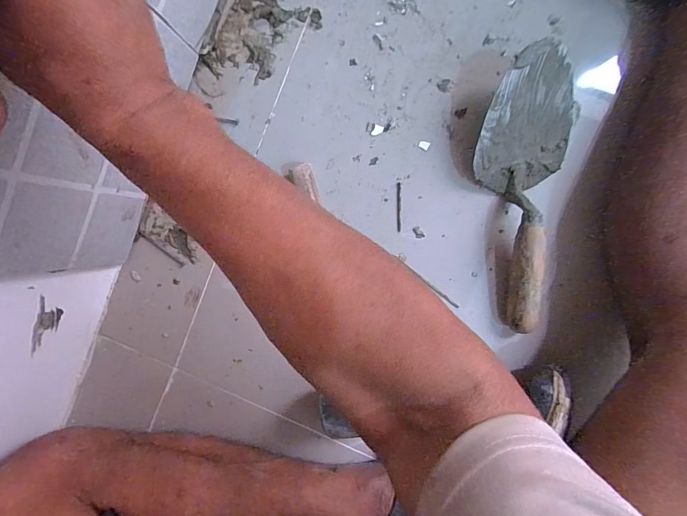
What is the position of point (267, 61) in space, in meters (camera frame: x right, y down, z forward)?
(-0.083, -0.215, 0.427)

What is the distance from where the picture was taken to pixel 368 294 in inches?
8.23

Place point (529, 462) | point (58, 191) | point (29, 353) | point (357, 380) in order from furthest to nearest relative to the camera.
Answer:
point (29, 353) > point (58, 191) > point (357, 380) > point (529, 462)

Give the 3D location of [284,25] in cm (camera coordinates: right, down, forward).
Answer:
(-6.4, -25.2, 42.2)

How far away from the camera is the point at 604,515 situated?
154 millimetres

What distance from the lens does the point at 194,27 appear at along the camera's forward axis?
401 millimetres

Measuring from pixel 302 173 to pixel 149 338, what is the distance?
27.2cm

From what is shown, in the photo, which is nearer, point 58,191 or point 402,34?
point 58,191

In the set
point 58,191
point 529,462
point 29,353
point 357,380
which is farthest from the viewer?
point 29,353

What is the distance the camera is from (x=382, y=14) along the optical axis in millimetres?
413

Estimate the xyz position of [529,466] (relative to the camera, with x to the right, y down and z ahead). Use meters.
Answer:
(0.080, 0.089, 0.166)

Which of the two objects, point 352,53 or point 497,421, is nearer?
point 497,421

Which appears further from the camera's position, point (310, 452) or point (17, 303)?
point (310, 452)

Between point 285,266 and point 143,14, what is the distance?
5.99 inches

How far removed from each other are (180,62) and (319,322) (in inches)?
13.49

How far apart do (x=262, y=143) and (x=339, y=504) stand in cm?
39.2

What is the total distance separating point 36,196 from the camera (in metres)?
0.303

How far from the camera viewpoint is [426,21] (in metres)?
0.411

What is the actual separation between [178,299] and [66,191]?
16.9cm

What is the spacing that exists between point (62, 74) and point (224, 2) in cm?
31.1

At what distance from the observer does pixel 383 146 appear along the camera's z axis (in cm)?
42.1

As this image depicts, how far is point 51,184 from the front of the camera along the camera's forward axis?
31.2 centimetres

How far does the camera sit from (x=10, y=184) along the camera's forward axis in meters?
0.279
